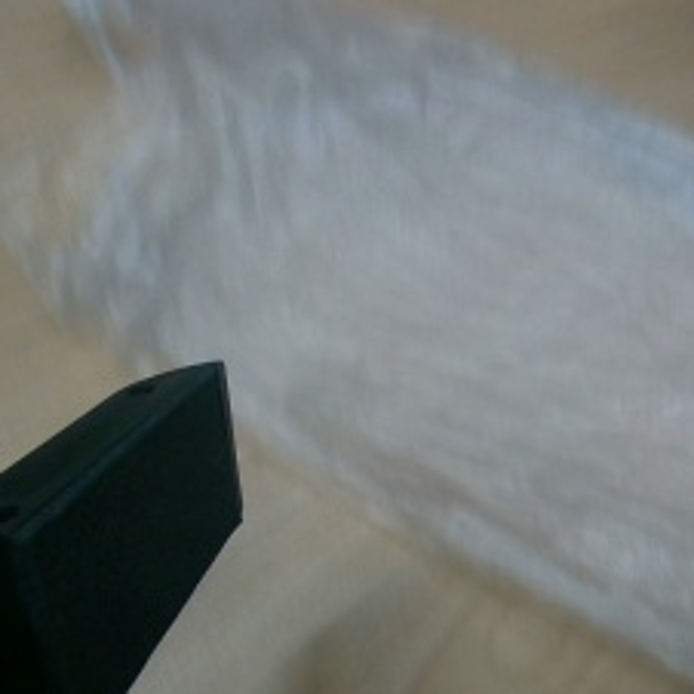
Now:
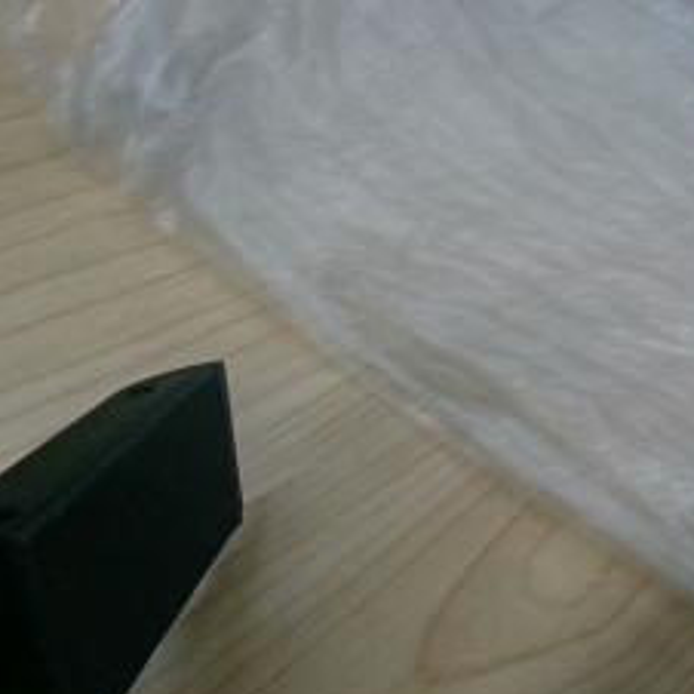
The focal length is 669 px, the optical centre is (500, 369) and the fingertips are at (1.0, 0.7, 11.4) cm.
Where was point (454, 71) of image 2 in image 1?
[391, 212]
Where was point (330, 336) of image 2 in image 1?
[296, 458]
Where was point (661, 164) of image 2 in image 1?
[585, 262]
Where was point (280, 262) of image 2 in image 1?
[249, 398]
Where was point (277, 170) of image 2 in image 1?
[242, 319]
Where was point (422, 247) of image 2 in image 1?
[373, 368]
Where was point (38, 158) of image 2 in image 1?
[37, 340]
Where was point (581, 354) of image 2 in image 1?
[522, 444]
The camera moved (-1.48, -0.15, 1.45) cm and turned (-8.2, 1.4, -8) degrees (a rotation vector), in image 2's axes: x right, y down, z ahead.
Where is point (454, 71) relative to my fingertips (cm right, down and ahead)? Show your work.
Match in image 1: (391, 212)
Lens distortion: small
With the camera's turn undone = (391, 212) rotated by (8.2, -1.4, 8) degrees = (400, 90)
Parallax in x = 400 - 454 = -54 px
Pixels from centre = 400 - 500 = -100 px
Depth = (focal length * move right - pixels from centre * move ahead) / parallax = (669 * (-1.48) - (-100) * 1.45) / (-54) = (-990.12 - (-145)) / (-54) = -845.12 / (-54) = 15.7 cm
Right of the camera = (x - centre x) * depth / focal length = (454 - 500) * 15.7 / 669 = -1.1 cm
Down from the camera = (y - centre y) * depth / focal length = (71 - 369) * 15.7 / 669 = -7.0 cm
Offset = (right, down, depth) - fingertips = (-1.1, -7.0, 15.7) - (1.0, 0.7, 11.4) = (-2.1, -7.7, 4.3) cm
Between the fingers? no
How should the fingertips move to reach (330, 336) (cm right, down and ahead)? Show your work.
Match in image 1: (296, 458)
Lens distortion: small
With the camera's turn undone = (296, 458) rotated by (8.2, -1.4, 8) degrees = (275, 332)
Parallax in x = 275 - 330 = -55 px
Pixels from centre = 275 - 500 = -225 px
Depth = (focal length * move right - pixels from centre * move ahead) / parallax = (669 * (-1.48) - (-225) * 1.45) / (-55) = (-990.12 - (-326.25)) / (-55) = -663.87 / (-55) = 12.1 cm
Right of the camera = (x - centre x) * depth / focal length = (330 - 500) * 12.1 / 669 = -3.1 cm
Down from the camera = (y - centre y) * depth / focal length = (336 - 369) * 12.1 / 669 = -0.6 cm
Offset = (right, down, depth) - fingertips = (-3.1, -0.6, 12.1) - (1.0, 0.7, 11.4) = (-4.1, -1.3, 0.7) cm
Between the fingers? maybe
